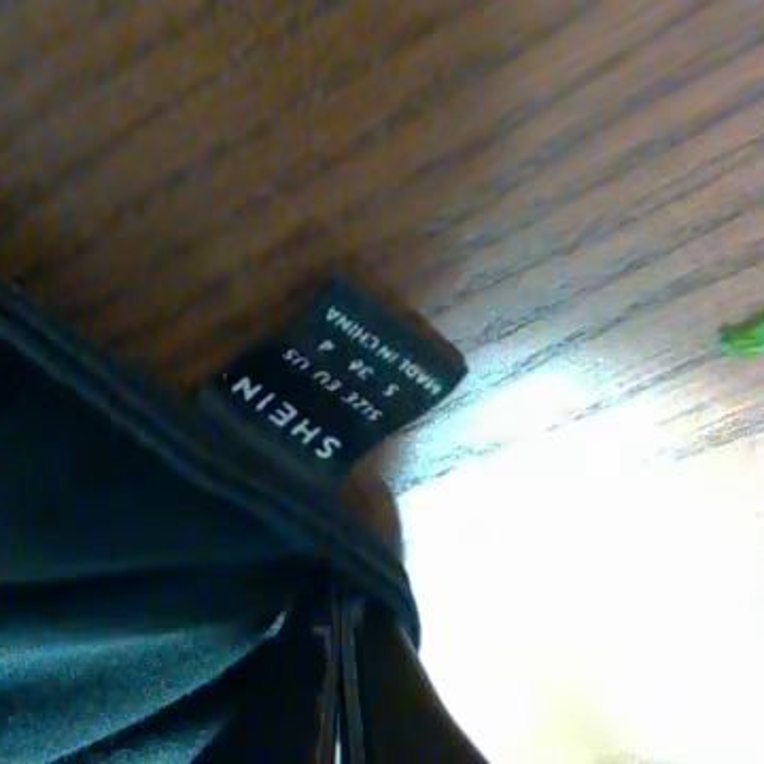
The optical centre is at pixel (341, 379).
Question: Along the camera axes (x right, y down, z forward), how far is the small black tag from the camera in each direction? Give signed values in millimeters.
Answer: (1, -1, 78)

